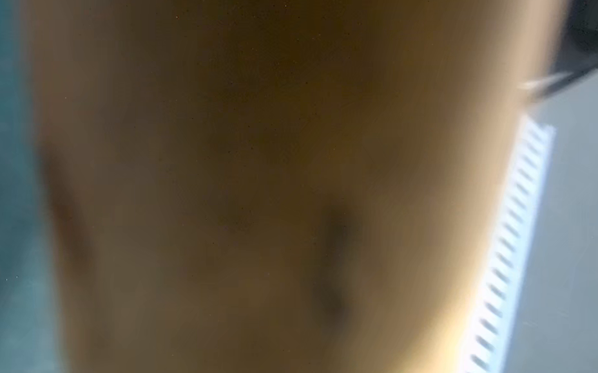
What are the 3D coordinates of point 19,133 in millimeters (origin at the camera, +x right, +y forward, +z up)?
(-120, 169, 21)

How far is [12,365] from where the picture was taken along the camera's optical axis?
167 millimetres

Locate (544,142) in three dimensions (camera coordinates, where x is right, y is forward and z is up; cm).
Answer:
(18.6, 36.5, 3.5)

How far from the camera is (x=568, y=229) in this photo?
0.375m

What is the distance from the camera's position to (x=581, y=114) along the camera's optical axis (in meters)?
0.397

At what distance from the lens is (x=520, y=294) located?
33.8 cm

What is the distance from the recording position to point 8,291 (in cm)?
16.6

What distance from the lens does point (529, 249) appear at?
0.346 meters

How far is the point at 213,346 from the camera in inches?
2.94

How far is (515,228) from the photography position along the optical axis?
1.111 feet

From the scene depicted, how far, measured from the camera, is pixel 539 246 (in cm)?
35.3
